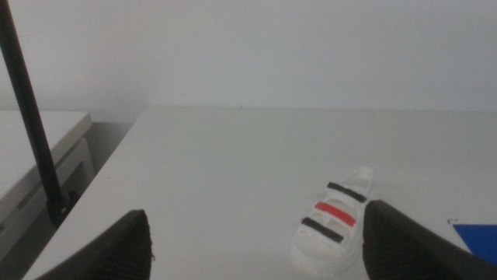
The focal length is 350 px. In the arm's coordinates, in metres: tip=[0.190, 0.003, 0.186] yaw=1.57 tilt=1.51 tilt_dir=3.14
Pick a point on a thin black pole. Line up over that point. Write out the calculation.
Thin black pole: pixel (31, 117)
Going straight down, the gripper lands: below the picture
Gap right in the picture ≈ -0.269 m
Gap up in the picture ≈ 0.314 m
Picture right, in the arm's axes = (cos(yaw), sin(yaw)) = (cos(1.57), sin(1.57)) = (0.001, 1.000)
Picture up, in the arm's axes = (-sin(yaw), cos(yaw)) = (-1.000, 0.001)
Move = gap right × picture right + gap up × picture up = -0.269 × (0.001, 1.000) + 0.314 × (-1.000, 0.001) = (-0.314, -0.269) m
Goal = tip + move = (0.190, 0.003) + (-0.314, -0.269) = (-0.124, -0.266) m
Distance to move = √((-0.314)² + (-0.269)²) = 0.413 m
Lined up to begin with (within 0.02 m)? 0.413 ≥ 0.02, so no
